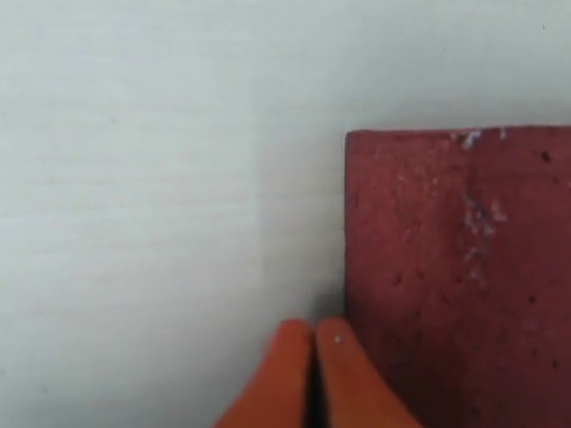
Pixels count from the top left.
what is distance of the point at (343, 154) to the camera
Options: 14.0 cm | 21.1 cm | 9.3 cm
14.0 cm
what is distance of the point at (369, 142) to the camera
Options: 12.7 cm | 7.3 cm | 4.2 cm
12.7 cm
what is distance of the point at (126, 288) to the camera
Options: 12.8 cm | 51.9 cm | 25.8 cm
12.8 cm
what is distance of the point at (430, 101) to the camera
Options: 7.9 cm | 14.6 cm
14.6 cm
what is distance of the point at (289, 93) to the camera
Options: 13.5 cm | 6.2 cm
13.5 cm
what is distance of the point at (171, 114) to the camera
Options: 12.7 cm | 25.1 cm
12.7 cm
